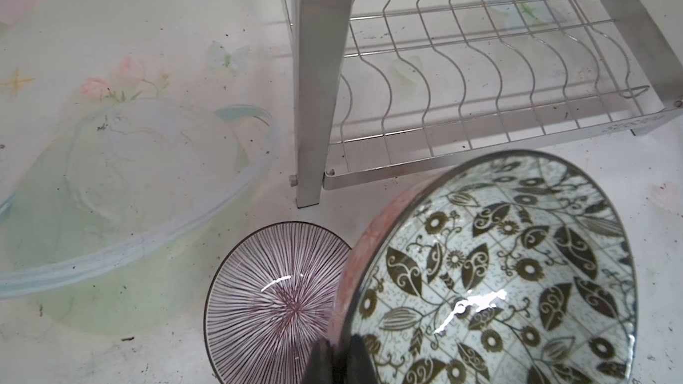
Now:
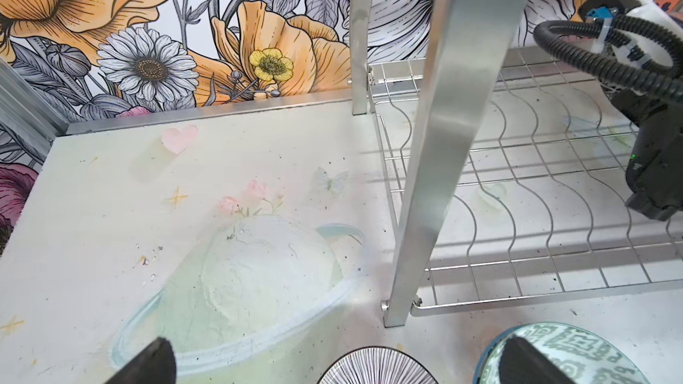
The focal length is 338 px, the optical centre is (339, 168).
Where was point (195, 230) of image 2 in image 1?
[50, 121]
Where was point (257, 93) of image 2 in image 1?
out of view
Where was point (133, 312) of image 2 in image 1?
out of view
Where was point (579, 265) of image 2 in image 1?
[488, 130]
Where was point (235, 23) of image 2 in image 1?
out of view
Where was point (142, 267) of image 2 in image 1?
out of view
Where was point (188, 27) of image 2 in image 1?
out of view
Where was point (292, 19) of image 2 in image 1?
out of view
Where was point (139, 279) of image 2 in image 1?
out of view
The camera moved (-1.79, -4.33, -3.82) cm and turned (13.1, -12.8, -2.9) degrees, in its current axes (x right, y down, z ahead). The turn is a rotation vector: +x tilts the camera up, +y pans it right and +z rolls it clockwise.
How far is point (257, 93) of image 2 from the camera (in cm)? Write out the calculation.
Same point in image 1: out of view, so can't triangulate
Depth by eye: about 53.0 cm
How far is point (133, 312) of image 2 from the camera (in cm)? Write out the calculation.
Same point in image 1: out of view, so can't triangulate
Depth by eye: about 35.5 cm
